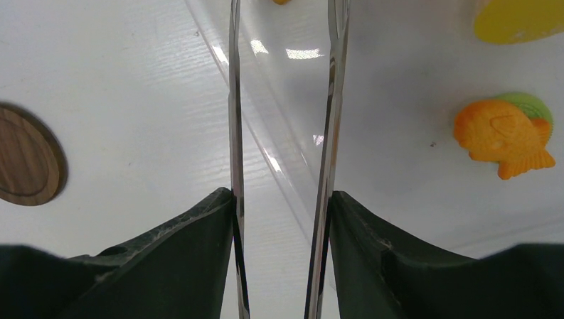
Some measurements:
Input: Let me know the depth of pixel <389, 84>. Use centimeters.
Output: I'd say 19.2 cm.
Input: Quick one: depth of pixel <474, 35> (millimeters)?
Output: Close to 175 mm.
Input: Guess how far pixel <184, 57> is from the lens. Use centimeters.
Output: Its depth is about 20.5 cm.
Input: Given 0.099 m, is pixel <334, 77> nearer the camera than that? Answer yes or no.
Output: no
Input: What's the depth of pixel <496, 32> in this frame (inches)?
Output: About 6.0 in.
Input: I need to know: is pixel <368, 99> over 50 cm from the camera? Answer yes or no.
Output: no
